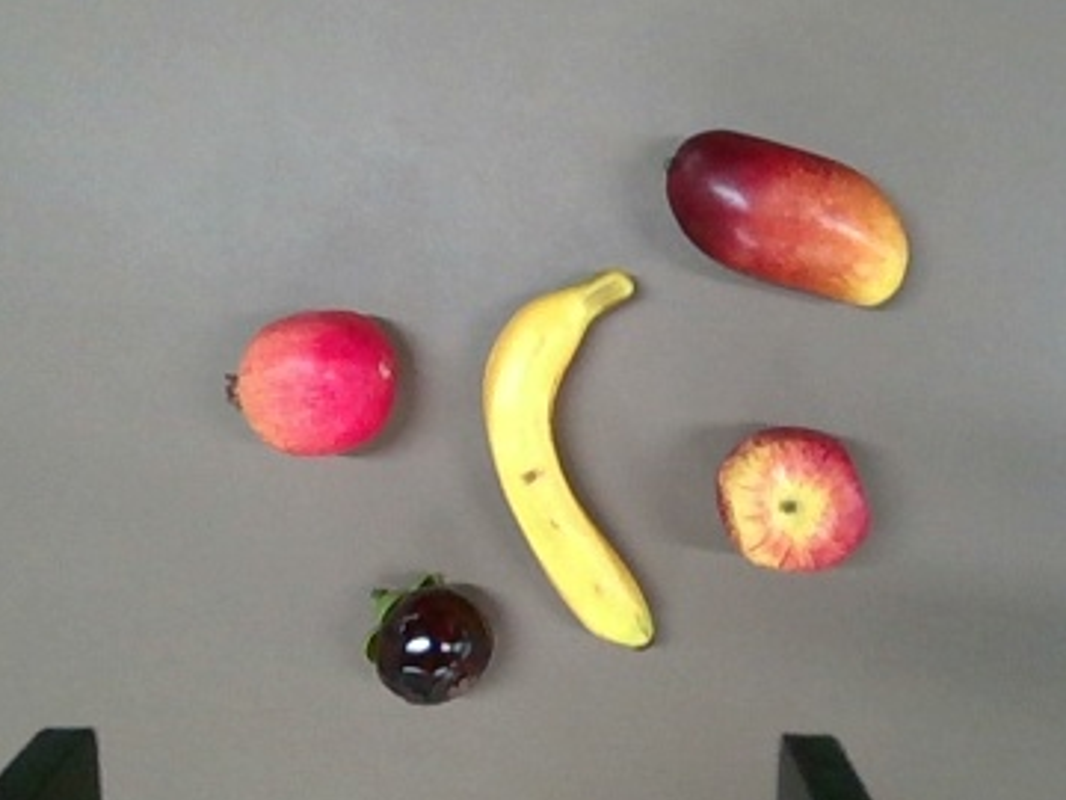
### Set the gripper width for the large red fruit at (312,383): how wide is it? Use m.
0.084 metres

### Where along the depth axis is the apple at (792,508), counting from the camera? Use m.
0.528 metres

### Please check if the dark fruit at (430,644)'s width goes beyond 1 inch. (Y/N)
Y

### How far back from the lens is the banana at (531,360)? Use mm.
565 millimetres

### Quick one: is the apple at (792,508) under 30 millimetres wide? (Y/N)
N

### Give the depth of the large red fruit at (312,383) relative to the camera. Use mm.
552 millimetres

